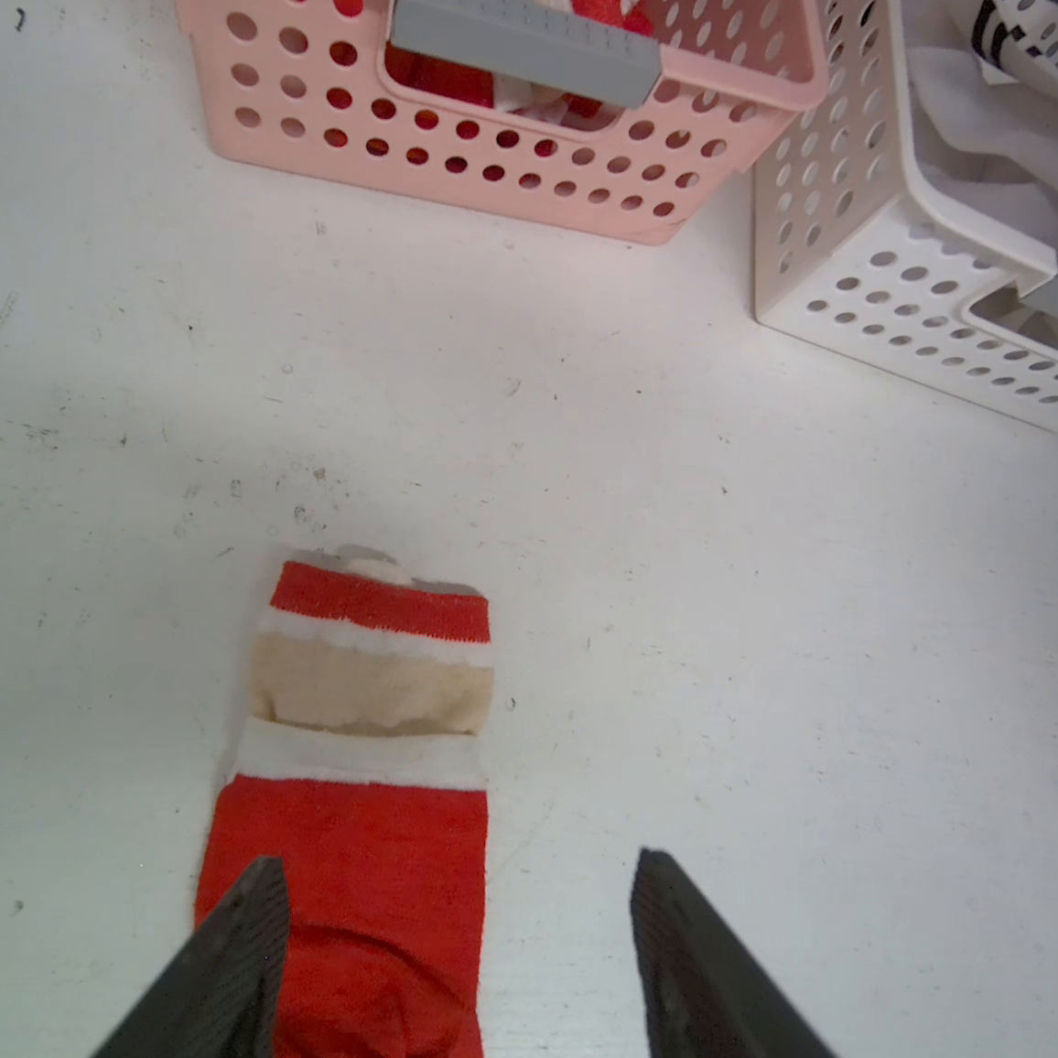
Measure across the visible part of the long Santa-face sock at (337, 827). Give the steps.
Physical size ≈ 8.0 cm
Edges: (213, 825), (486, 831)
Size in pixels = sqrt((486 - 213)^2 + (831 - 825)^2) = 273 px
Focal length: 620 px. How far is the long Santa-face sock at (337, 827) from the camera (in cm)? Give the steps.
Distance from the camera = focal length * physical size / size in pixels = 620 * 8.0 / 273 = 18.2 cm
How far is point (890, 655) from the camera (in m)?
0.257
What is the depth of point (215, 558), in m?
0.196
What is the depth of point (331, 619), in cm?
19.3
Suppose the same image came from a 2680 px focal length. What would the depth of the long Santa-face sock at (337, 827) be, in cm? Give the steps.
Distance from the camera = focal length * physical size / size in pixels = 2680 * 8.0 / 273 = 78.5 cm
